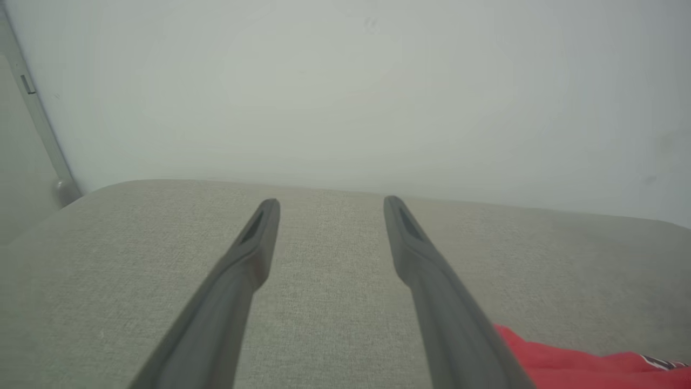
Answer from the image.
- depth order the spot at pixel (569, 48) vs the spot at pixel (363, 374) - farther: the spot at pixel (569, 48)
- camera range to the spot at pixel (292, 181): 60.8 centimeters
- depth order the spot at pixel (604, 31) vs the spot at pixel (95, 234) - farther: the spot at pixel (604, 31)
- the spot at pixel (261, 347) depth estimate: 19.7 centimeters
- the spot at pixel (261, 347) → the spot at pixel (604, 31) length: 73.9 centimeters
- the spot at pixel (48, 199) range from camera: 56.5 centimeters
